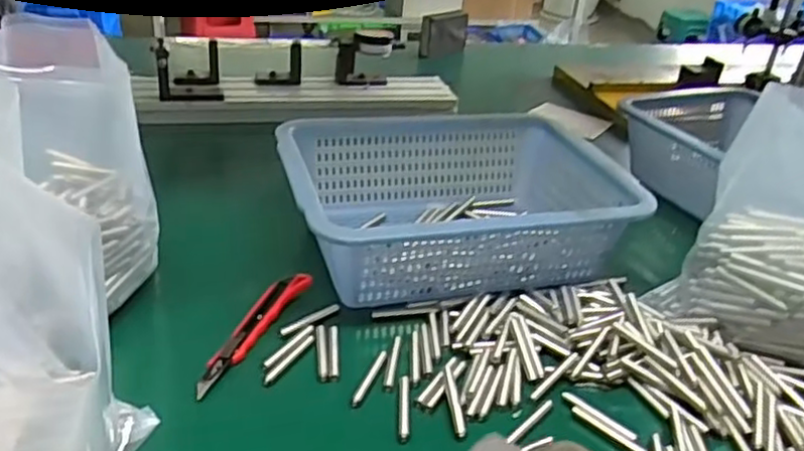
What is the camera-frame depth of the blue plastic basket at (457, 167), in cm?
67.2
